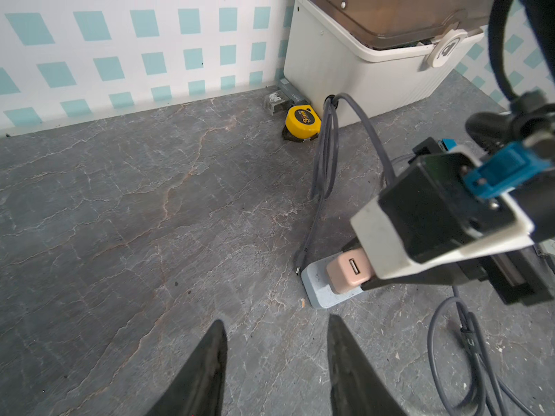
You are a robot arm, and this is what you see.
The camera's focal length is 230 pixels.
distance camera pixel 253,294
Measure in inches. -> Roughly 10.0 in from the viewpoint.
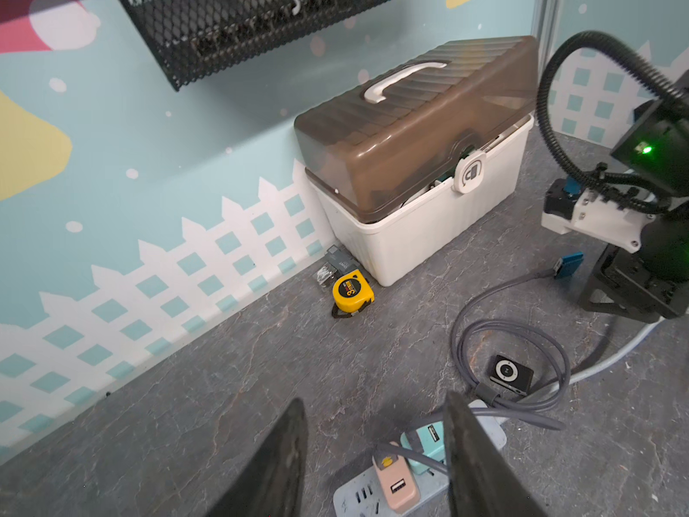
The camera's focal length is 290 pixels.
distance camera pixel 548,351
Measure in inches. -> Roughly 12.9 in from the viewpoint.
